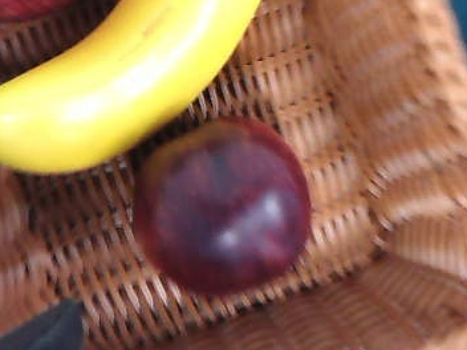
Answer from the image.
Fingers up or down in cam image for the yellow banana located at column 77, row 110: up
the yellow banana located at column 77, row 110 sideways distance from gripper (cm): 6.6 left
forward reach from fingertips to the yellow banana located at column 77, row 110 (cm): 8.0
